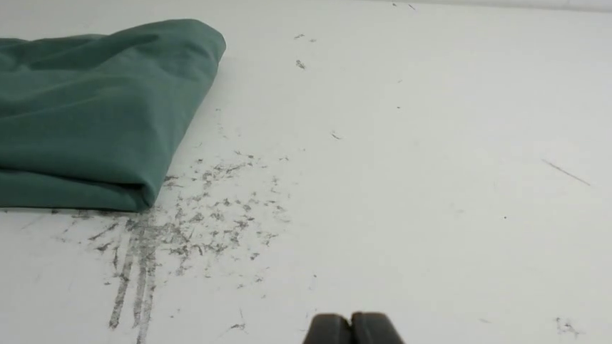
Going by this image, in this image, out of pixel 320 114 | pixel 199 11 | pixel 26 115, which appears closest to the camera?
pixel 26 115

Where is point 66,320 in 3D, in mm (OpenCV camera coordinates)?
(-114, 71, 313)

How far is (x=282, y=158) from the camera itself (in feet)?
1.441

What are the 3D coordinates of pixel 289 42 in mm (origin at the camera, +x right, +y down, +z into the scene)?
(-15, -122, 614)

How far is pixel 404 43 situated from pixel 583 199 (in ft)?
0.884

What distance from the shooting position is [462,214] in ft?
1.275

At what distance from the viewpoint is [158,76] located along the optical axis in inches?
17.65

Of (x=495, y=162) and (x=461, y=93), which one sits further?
(x=461, y=93)

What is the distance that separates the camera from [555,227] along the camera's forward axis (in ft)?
1.241

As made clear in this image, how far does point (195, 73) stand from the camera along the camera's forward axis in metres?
0.484

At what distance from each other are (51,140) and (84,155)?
0.084ft

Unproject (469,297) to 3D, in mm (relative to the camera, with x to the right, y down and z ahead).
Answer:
(84, 65, 328)

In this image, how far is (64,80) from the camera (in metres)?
0.464

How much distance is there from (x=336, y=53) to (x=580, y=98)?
0.215m

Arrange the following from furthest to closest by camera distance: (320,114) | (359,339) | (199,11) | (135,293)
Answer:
(199,11), (320,114), (135,293), (359,339)

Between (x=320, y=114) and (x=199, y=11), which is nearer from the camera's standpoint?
(x=320, y=114)

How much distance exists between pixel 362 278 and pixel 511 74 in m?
0.303

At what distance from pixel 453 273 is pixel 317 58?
0.297m

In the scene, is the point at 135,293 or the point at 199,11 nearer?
the point at 135,293

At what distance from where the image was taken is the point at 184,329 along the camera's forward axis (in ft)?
1.011

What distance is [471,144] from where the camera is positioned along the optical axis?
458 mm

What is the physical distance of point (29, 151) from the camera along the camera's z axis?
386mm

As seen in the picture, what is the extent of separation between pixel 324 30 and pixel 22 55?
0.274m
